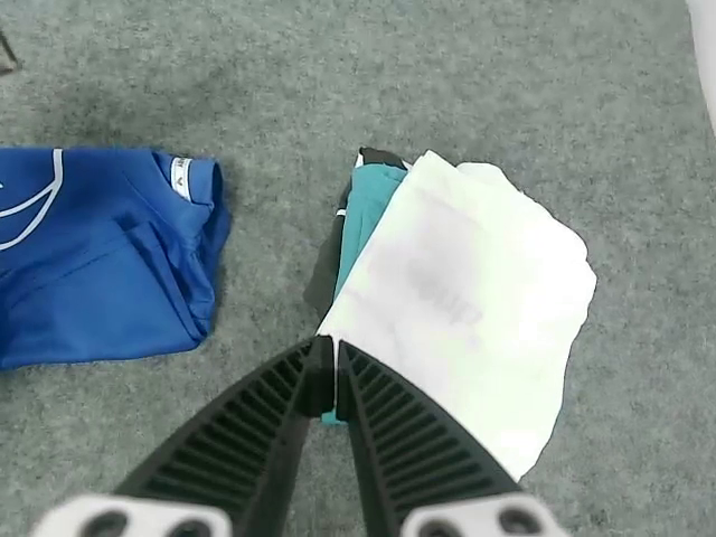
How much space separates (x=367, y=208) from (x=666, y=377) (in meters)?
0.27

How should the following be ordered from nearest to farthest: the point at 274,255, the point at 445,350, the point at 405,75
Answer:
the point at 445,350
the point at 274,255
the point at 405,75

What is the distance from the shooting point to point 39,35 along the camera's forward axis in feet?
1.11

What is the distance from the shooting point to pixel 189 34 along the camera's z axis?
364mm

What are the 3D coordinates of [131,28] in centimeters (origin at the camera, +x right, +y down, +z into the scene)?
(-16.6, -16.9, 35.5)

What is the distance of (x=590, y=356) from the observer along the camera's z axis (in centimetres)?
37.8

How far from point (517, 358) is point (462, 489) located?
0.23 metres

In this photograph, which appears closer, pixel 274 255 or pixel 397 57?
pixel 274 255

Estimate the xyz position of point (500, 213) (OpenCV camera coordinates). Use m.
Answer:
(0.083, -0.035, 0.316)

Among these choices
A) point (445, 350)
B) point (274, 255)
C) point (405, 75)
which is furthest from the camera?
point (405, 75)

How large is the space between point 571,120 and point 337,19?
0.21 m

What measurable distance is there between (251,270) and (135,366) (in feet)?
0.30

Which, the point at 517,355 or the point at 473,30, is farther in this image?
the point at 473,30

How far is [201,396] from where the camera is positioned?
311 mm

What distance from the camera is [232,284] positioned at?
0.33 meters

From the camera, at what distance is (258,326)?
328 mm

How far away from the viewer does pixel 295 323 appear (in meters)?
0.33

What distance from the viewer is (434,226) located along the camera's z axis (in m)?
0.31

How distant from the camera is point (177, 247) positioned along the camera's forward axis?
1.015ft

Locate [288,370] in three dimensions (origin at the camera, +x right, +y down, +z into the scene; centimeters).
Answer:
(-1.9, 2.4, 12.1)

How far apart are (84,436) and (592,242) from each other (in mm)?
377

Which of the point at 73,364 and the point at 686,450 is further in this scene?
the point at 686,450

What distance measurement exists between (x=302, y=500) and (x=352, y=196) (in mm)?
194
